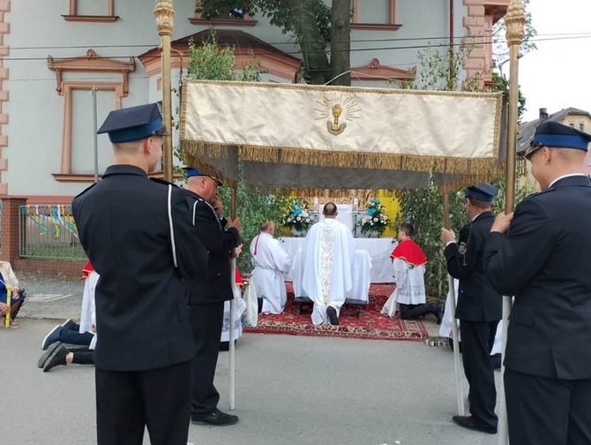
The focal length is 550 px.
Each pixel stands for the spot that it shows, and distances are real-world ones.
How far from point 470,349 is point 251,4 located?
1307 centimetres

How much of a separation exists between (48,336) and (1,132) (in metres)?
12.6

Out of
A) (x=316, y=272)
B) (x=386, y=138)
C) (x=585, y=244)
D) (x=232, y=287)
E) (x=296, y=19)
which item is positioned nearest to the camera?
(x=585, y=244)

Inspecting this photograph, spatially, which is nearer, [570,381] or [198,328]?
[570,381]

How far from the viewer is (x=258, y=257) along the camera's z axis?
9293mm

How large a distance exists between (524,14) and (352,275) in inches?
237

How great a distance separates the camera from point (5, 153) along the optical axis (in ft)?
55.8

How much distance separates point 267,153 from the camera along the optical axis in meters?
3.86

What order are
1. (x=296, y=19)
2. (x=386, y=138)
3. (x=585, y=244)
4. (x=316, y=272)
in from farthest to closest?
(x=296, y=19), (x=316, y=272), (x=386, y=138), (x=585, y=244)

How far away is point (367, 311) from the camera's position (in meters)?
9.81

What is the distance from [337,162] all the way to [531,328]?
1.74m

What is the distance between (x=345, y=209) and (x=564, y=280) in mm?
9666

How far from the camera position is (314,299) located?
343 inches

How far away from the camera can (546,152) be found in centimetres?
287

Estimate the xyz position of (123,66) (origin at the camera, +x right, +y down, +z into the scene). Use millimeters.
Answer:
(-5241, -4732, 16686)

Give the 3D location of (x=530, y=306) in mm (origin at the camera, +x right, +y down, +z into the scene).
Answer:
(1180, 423, 2745)

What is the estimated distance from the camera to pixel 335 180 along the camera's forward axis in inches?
210

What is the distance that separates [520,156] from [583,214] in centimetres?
278

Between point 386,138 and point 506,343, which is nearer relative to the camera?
point 506,343

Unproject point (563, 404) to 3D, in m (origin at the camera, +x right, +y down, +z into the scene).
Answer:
(1.29, 0.88, 2.64)

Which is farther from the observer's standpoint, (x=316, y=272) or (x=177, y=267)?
(x=316, y=272)

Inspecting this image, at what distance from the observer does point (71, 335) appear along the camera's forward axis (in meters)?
6.61

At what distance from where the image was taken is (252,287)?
778 centimetres
